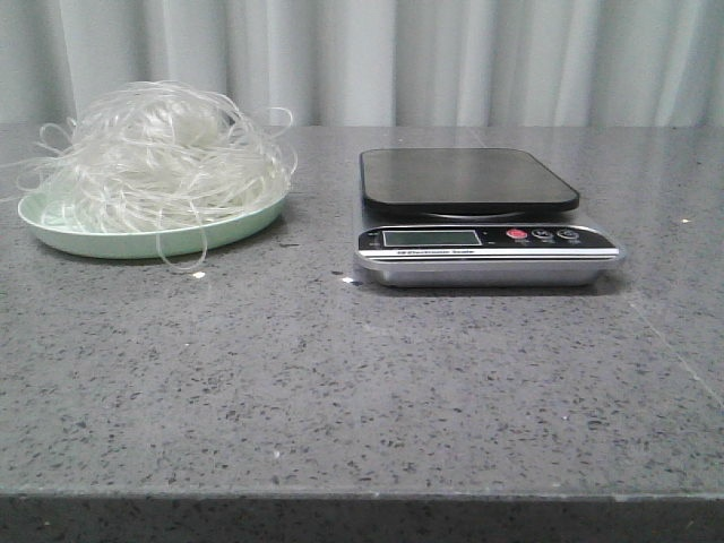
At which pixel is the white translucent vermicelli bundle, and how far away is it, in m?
(173, 161), 0.353 m
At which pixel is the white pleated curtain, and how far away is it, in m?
(334, 63), 0.806 m
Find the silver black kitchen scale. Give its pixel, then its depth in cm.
(444, 217), 34.7 cm
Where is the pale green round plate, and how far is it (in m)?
(135, 223), 0.344 m
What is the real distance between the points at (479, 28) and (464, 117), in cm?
11.1
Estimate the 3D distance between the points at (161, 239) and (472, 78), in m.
0.544
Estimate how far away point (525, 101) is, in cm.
81.3
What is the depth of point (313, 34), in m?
0.782
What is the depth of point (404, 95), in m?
0.817
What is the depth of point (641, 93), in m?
0.804
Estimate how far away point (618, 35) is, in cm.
78.9
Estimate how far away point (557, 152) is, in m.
0.776
